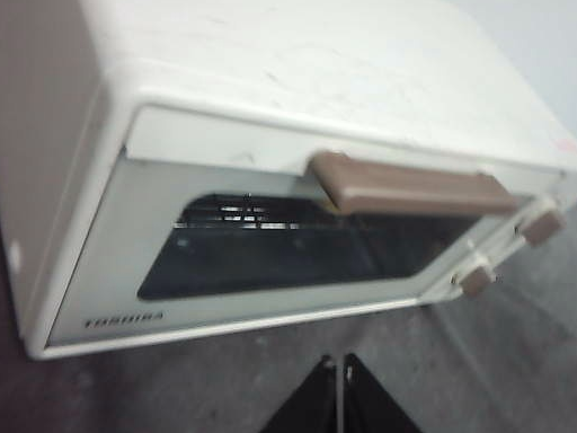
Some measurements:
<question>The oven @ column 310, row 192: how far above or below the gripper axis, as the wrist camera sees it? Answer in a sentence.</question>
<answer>The vertical component of the oven @ column 310, row 192's offset from the gripper axis, in the wrist image, is 1.4 centimeters up.</answer>
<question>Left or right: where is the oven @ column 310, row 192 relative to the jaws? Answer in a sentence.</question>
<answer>To reach the oven @ column 310, row 192, the hand has to go left.</answer>
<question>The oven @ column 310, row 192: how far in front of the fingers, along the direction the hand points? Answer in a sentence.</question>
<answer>The approach depth from the fingertips to the oven @ column 310, row 192 is about 11.3 centimeters.</answer>
